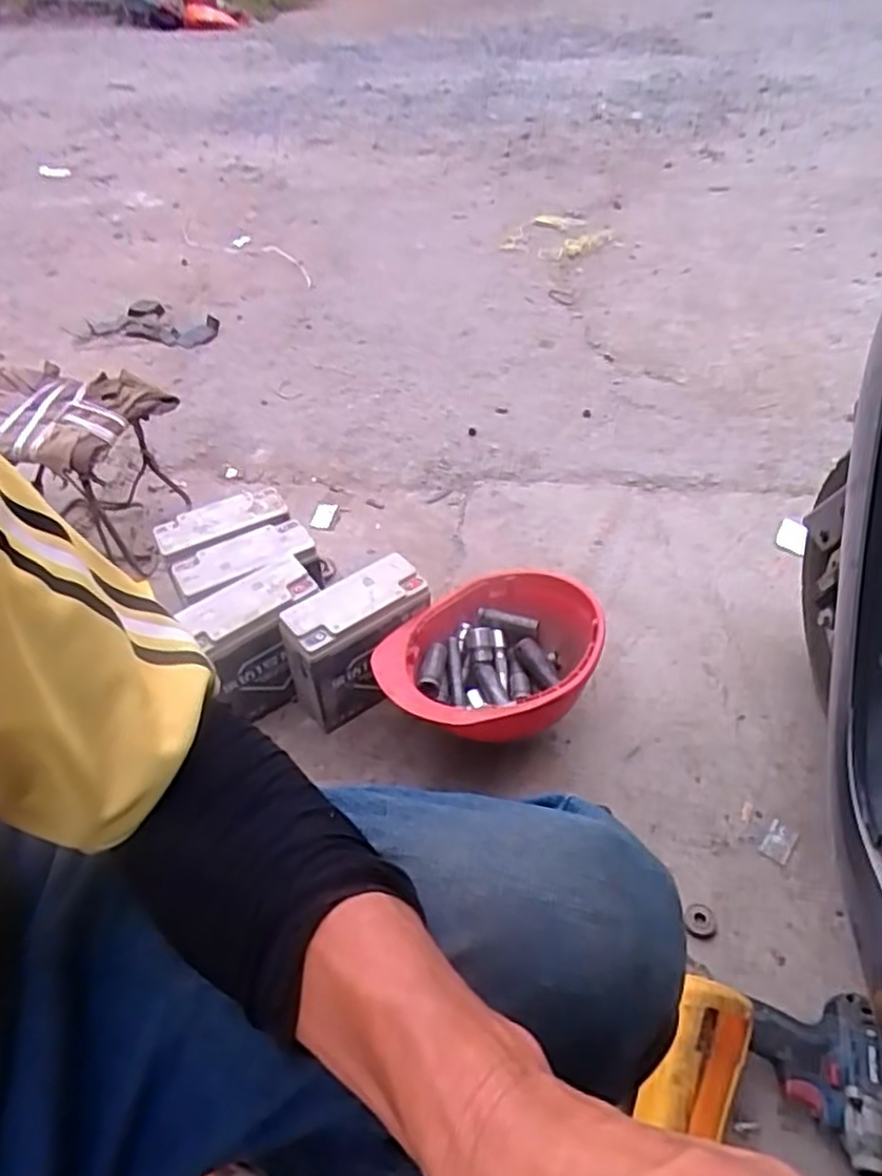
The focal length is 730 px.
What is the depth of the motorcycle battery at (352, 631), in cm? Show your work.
Edges: (291, 675), (431, 597)
Physical size ≈ 20.2 cm
Size in the image = √((431 − 291)² + (675 − 597)²) = 160 px
Depth = focal length × physical size ÷ size in the image = 730 × 20.2 ÷ 160 = 92.2 cm
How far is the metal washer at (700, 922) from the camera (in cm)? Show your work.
Edges: (700, 903), (700, 941)
Physical size ≈ 3.8 cm
Size in the image = 941 − 903 = 38 px
Depth = focal length × physical size ÷ size in the image = 730 × 3.8 ÷ 38 = 73.0 cm
